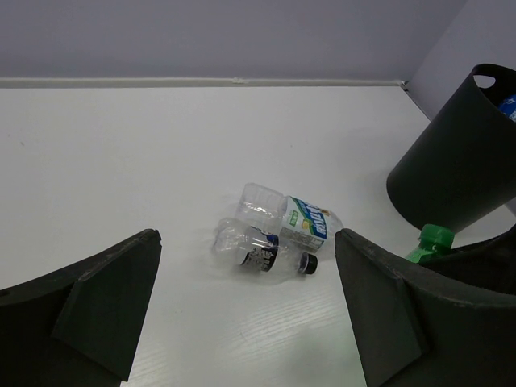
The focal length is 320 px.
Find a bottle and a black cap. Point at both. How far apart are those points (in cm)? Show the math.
Bottle: pixel (287, 217), depth: about 45.6 cm
Black cap: pixel (309, 261), depth: about 45.8 cm
Difference across the image: about 7.2 cm
Depth difference = 45.8 - 45.6 = 0.2 cm
Straight-line distance = sqrt(difference across the image^2 + depth difference^2) = sqrt(7.2^2 + 0.2^2) = 7.2 cm
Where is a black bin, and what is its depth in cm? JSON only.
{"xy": [455, 175], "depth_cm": 49.6}
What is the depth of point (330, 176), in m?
0.619
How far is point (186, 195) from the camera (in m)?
0.508
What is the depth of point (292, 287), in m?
0.461
